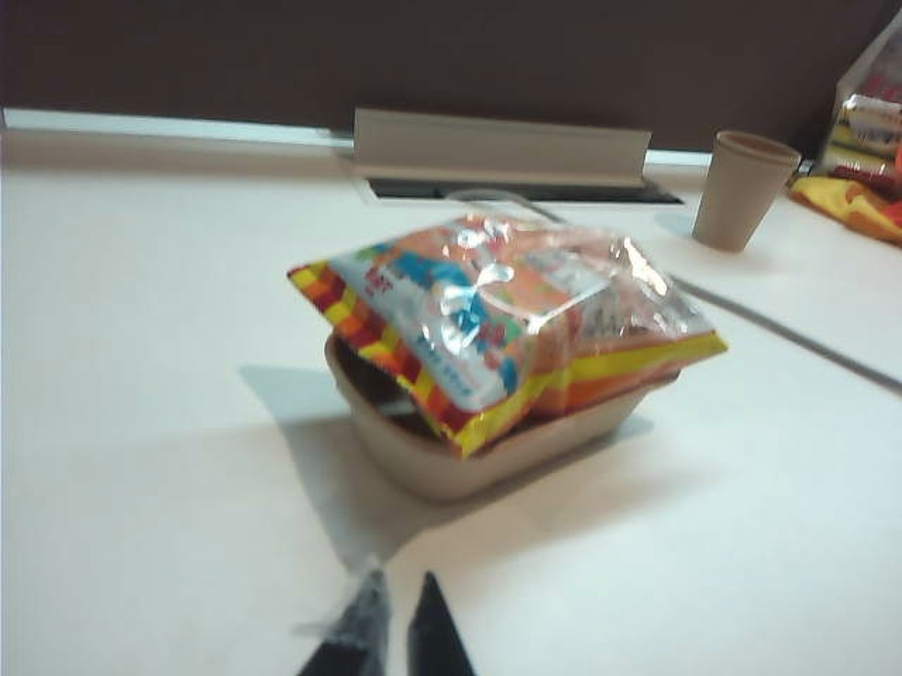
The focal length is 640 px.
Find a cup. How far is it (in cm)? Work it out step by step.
Location: (753, 168)
Opposite edges: (732, 251), (760, 137)
Apparent span = sqrt((760 - 732)**2 + (251 - 137)**2) = 117 px
True span ~ 11.4 cm
Distance from the camera = focal length * true span / apparent span = 640 * 11.4 / 117 = 62.4 cm
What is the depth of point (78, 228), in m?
0.453
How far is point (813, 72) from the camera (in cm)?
85.9
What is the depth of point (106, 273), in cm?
41.0
